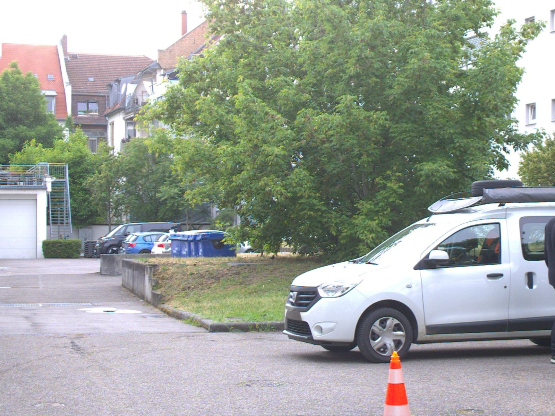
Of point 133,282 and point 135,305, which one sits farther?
point 133,282

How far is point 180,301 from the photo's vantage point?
78.5 ft

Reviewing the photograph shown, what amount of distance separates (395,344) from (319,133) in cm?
1175

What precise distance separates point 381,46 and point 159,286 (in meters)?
6.89

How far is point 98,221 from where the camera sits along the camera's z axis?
77464mm

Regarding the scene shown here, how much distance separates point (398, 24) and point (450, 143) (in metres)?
3.62

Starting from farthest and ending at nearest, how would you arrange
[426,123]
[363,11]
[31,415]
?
1. [363,11]
2. [426,123]
3. [31,415]

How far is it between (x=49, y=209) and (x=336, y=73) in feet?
140

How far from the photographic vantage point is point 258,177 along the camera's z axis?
23.9 m

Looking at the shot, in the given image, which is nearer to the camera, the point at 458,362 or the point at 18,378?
the point at 18,378

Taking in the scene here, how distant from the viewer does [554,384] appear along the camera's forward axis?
11.2 m

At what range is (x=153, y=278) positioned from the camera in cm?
2635

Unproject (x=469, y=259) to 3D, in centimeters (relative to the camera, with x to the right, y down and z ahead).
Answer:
(238, 63, 1464)

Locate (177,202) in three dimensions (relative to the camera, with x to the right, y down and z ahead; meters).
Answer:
(-6.23, -0.31, 74.14)

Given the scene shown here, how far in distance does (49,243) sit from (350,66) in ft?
146

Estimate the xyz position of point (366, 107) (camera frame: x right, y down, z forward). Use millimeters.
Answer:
(1719, -1931, 23014)

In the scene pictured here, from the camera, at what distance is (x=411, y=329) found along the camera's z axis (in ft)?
42.1

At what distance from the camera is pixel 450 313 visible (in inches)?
511

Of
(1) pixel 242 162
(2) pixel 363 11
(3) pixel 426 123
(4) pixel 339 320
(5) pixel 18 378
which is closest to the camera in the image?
(5) pixel 18 378

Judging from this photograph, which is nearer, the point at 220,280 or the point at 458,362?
the point at 458,362

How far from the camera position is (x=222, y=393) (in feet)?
35.2

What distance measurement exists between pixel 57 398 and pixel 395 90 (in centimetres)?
1638

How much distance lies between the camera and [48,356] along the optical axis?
47.4ft
